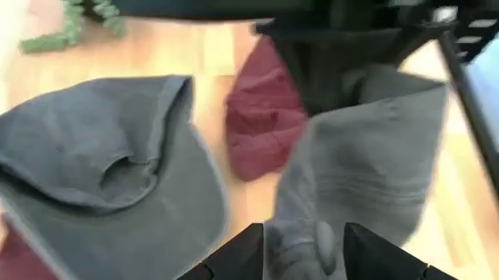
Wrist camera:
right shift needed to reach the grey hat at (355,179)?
Yes.
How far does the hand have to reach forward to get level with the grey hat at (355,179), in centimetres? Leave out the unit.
3
